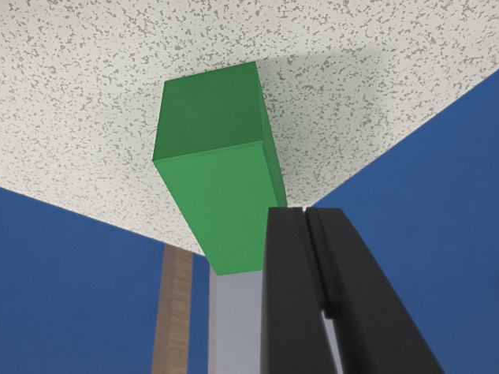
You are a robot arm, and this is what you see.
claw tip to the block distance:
10.4 centimeters.
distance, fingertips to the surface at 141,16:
16.0 centimeters.
